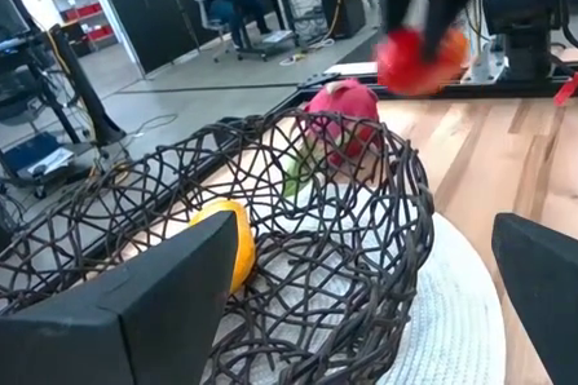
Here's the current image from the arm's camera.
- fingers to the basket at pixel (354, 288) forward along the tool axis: 0.185 m
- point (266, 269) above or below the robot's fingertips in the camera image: below
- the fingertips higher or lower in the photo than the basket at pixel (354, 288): higher
